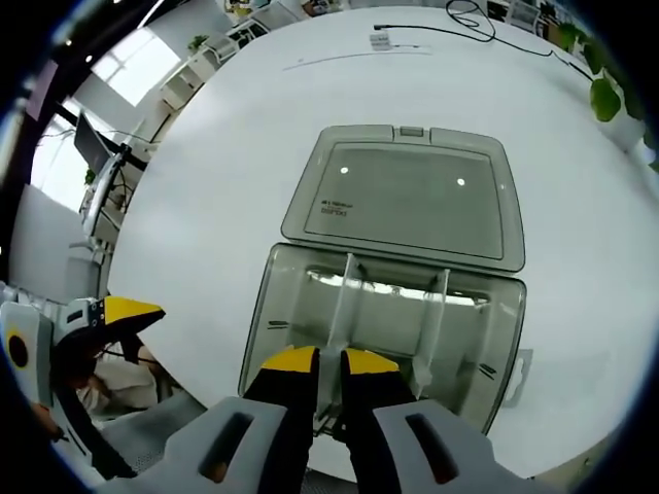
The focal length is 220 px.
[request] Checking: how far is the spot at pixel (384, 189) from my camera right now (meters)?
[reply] 0.152 m
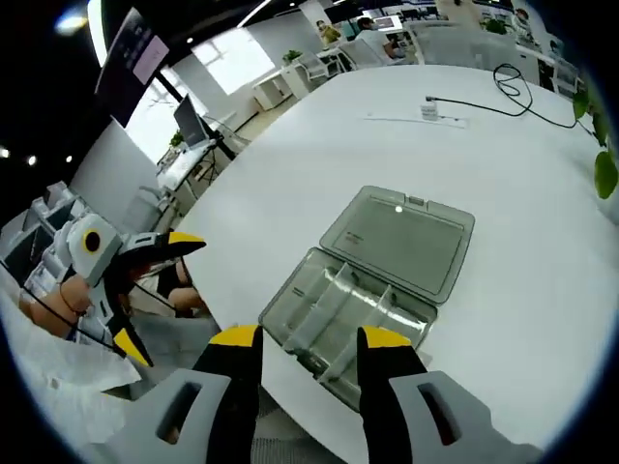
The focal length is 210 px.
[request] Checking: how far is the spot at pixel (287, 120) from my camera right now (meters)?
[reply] 0.720 m
